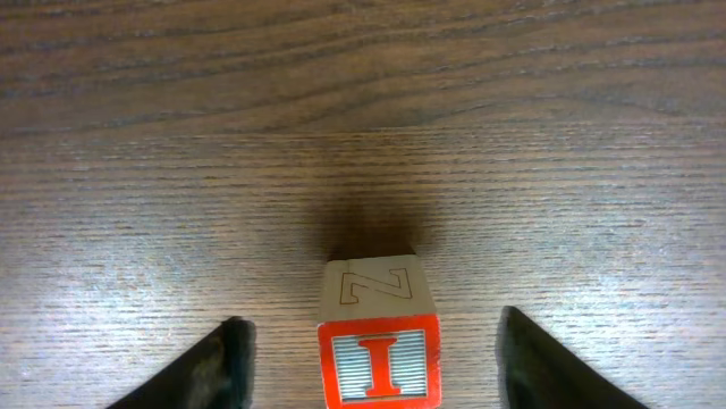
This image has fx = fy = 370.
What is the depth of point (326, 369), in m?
0.092
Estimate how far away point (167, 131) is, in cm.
10.3
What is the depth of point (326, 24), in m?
0.094
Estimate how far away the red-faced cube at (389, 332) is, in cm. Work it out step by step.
Actual size ≈ 2.9 cm
Edge pixels: (319, 334), (439, 331)
Size in pixels = √((439 − 319)² + (334 − 331)²) = 120 px
Distance from the camera = focal length × actual size / size in pixels = 370 × 2.9 / 120 = 8.9 cm
